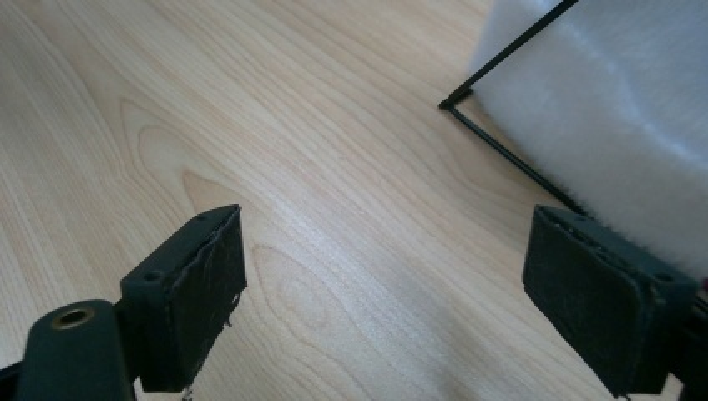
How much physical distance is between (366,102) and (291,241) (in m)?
0.090

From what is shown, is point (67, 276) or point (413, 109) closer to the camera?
point (67, 276)

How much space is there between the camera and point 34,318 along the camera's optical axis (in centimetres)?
14.2

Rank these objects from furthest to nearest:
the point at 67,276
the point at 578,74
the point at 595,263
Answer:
the point at 67,276, the point at 578,74, the point at 595,263

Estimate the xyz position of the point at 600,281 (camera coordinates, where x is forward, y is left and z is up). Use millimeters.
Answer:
(68, -47, -15)

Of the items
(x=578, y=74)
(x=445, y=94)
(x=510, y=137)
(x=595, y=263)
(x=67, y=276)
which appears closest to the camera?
(x=595, y=263)

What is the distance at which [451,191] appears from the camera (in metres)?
0.169

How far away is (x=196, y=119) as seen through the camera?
0.643 ft

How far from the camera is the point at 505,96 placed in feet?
0.540

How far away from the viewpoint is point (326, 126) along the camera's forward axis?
19.2 centimetres

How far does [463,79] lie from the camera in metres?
0.208

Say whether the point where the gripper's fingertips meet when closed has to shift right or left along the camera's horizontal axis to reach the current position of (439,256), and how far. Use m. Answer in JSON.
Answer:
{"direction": "right", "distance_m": 0.028}

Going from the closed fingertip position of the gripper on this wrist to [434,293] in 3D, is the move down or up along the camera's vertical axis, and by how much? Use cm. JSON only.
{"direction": "down", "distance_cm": 2.8}

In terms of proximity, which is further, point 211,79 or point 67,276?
point 211,79

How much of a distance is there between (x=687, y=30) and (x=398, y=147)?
0.110 m

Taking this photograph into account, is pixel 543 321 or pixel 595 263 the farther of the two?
pixel 543 321

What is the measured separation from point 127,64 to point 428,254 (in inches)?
8.37

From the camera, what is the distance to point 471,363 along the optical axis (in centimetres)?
13.2

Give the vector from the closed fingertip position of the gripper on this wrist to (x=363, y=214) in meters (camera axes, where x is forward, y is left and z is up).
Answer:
(0.051, 0.004, 0.002)

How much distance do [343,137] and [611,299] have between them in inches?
5.58

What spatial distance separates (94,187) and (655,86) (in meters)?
0.229

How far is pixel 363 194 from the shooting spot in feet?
0.555

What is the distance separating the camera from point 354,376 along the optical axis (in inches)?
5.11

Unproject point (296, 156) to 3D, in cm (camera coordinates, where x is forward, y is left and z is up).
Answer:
(18.2, 2.8, 2.3)

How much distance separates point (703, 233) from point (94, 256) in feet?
0.750

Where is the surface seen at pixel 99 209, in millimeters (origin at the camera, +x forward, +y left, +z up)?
(167, 118, -4)

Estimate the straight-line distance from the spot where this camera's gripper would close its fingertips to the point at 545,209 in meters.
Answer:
0.046
